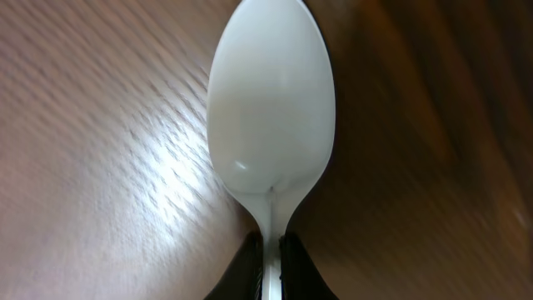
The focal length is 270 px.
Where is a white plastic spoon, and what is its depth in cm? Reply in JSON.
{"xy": [271, 91], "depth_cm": 7.7}
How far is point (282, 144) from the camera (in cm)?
8.3
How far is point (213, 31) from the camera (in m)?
0.074
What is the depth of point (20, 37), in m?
0.075
